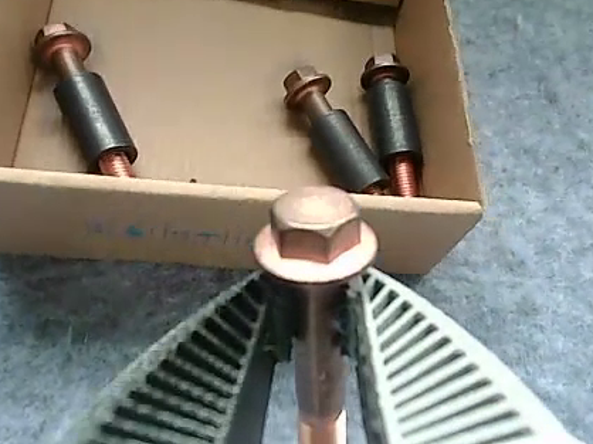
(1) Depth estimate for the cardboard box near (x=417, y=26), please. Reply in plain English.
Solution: Seen from the camera, the cardboard box near (x=417, y=26) lies at a depth of 26.2 cm.
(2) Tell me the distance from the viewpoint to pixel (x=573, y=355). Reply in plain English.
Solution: The distance between the lens and pixel (x=573, y=355) is 23.4 cm.
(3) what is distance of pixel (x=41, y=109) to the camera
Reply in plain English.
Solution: In this image, the depth of pixel (x=41, y=109) is roughly 23.7 cm.
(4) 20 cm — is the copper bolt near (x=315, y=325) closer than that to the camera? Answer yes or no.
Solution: yes
